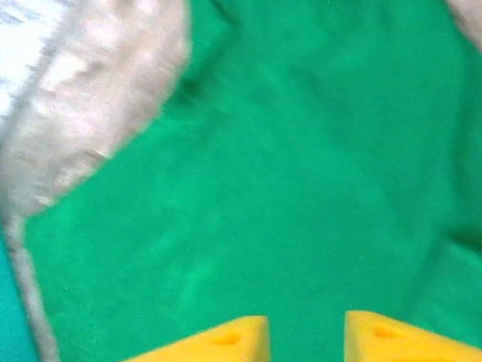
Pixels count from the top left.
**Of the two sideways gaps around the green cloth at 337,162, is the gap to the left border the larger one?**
Yes

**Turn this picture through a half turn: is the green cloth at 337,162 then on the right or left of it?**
Left

